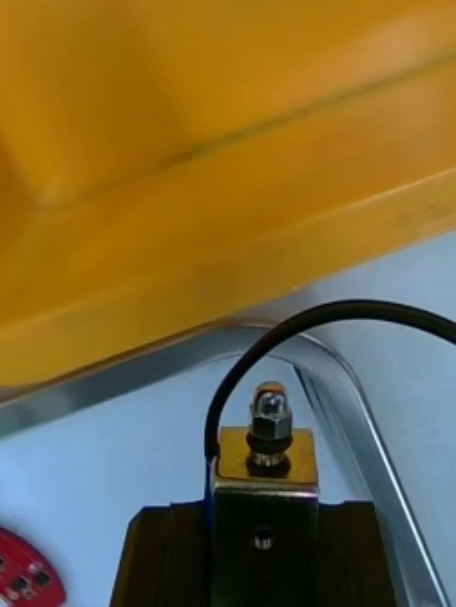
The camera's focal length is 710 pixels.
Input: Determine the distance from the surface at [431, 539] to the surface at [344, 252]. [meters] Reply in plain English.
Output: A straight line from the surface at [431, 539] to the surface at [344, 252] would be 0.189 meters long.
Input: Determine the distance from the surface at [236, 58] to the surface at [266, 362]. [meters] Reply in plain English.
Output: A straight line from the surface at [236, 58] to the surface at [266, 362] would be 0.105 meters long.
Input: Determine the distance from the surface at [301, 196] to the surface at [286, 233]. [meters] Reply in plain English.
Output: A straight line from the surface at [301, 196] to the surface at [286, 233] would be 0.015 meters long.
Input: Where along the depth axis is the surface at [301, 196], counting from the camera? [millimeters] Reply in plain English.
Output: The distance between the lens and the surface at [301, 196] is 170 millimeters.
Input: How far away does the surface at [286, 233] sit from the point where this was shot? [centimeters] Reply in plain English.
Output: The range from the camera to the surface at [286, 233] is 16.0 centimeters.
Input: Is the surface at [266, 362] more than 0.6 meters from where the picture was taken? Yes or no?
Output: no
